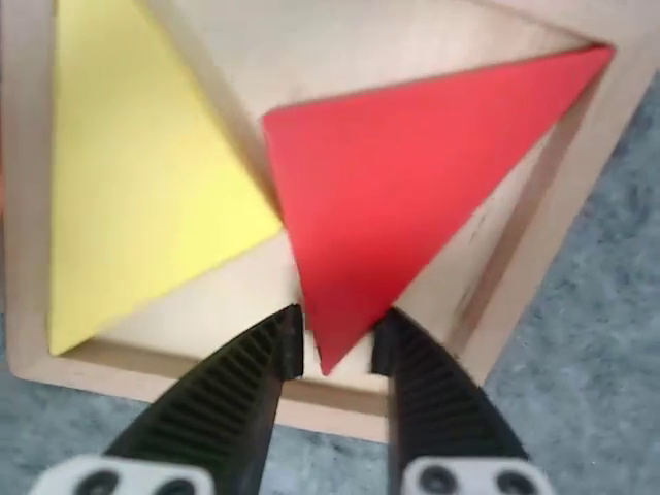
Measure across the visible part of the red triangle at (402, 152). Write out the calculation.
Physical span ≈ 4.0 cm
Edges: (340, 96), (471, 214)
Span in the image = √((471 - 340)² + (214 - 96)²) = 176 px
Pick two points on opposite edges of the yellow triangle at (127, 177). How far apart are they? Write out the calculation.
Physical span ≈ 4.3 cm
Edges: (53, 176), (251, 181)
Span in the image = √((251 - 53)² + (181 - 176)²) = 198 px
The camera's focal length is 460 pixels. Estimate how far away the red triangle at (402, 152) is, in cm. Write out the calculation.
Depth = focal length · physical span / span in the image = 460 · 4.0 / 176 = 10.5 cm
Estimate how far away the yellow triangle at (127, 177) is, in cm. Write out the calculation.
Depth = focal length · physical span / span in the image = 460 · 4.3 / 198 = 10.0 cm
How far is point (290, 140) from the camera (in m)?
0.100
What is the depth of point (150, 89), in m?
0.094
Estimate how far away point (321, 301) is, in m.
0.118
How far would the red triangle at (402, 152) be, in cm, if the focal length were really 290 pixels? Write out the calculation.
Depth = focal length · physical span / span in the image = 290 · 4.0 / 176 = 6.6 cm
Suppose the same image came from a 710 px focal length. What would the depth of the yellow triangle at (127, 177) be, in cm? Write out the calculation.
Depth = focal length · physical span / span in the image = 710 · 4.3 / 198 = 15.4 cm
